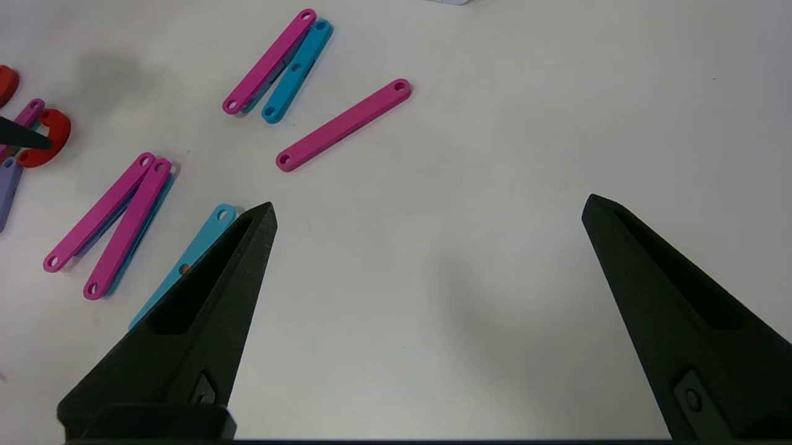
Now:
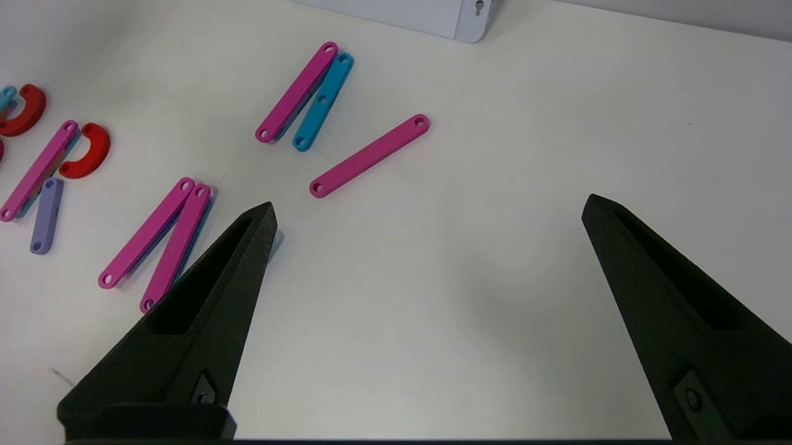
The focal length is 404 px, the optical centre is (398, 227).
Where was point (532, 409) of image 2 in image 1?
[523, 413]
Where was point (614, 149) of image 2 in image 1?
[622, 110]
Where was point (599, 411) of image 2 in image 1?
[608, 417]
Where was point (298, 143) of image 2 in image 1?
[268, 114]
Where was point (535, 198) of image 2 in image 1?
[529, 166]
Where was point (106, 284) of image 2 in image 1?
[52, 267]
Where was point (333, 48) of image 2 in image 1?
[311, 15]
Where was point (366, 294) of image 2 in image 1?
[331, 276]
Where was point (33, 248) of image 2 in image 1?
out of view
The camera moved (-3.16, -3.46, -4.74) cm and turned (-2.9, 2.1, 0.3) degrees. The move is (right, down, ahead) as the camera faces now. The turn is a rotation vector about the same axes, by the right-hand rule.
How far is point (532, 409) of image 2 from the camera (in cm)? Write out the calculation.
In image 1: (523, 413)
Lens distortion: small
Without the rotation = (523, 413) rotated by (2.9, -2.1, -0.3) degrees = (505, 386)
Disparity in x = 505 − 532 = -27 px
Pixels from centre = 505 − 398 = 107 px
Depth = (focal length × move right − pixels from centre × move ahead) / disparity = (404 × (-3.16) − 107 × (-4.74)) / (-27) = (-1276.64 − (-507.18)) / (-27) = -769.46 / (-27) = 28.5 cm
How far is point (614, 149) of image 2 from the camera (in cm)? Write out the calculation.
In image 1: (622, 110)
Lens distortion: small
Without the rotation = (622, 110) rotated by (2.9, -2.1, -0.3) degrees = (606, 89)
Disparity in y = 89 − 149 = -60 px
Pixels from centre = 89 − 227 = -138 px
Depth = (focal length × move down − pixels from centre × move ahead) / disparity = (404 × (-3.46) − (-138) × (-4.74)) / (-60) = (-1397.84 − 654.12) / (-60) = -2051.96 / (-60) = 34.2 cm
